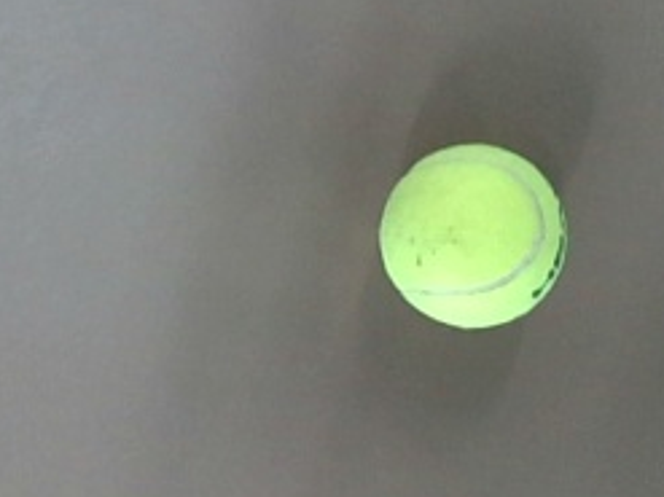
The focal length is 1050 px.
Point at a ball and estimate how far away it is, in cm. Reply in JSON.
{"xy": [471, 224], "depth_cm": 35.7}
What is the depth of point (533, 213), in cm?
35.8
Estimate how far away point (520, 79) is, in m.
0.402
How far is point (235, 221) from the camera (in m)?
0.412
